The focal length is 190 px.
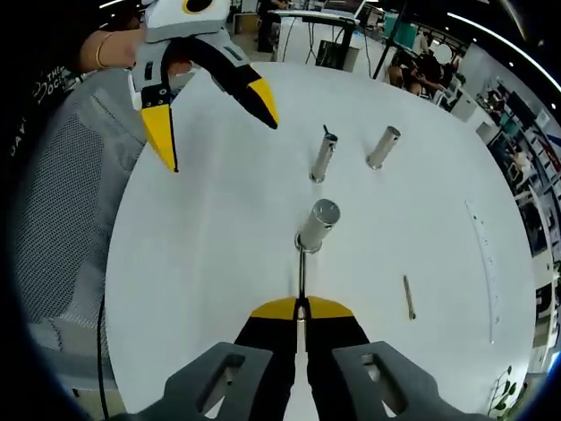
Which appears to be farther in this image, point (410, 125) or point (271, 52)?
point (271, 52)

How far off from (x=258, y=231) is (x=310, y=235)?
57 millimetres

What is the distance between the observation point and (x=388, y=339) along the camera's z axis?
139 millimetres

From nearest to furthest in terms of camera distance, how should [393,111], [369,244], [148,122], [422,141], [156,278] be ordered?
[148,122]
[156,278]
[369,244]
[422,141]
[393,111]

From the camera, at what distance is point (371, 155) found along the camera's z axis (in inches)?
9.24

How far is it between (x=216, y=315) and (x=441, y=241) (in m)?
0.293

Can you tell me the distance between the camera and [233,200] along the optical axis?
0.200m

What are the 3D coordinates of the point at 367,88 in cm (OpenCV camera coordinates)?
(22.2, -32.5, 38.9)

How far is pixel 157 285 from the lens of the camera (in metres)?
0.150

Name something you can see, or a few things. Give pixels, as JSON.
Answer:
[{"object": "cotter pin", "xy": [301, 272]}, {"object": "grey mesh chair", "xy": [65, 219]}]

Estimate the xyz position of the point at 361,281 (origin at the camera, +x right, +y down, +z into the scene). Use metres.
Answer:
(0.080, 0.071, 0.168)

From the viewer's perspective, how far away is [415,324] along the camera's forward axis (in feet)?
0.473

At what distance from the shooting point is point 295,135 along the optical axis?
0.843 feet

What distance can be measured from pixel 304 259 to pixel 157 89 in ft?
0.637

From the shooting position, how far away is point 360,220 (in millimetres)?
200

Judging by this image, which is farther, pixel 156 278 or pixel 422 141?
pixel 422 141

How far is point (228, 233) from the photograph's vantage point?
182 mm

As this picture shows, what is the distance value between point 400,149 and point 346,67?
6.443 ft
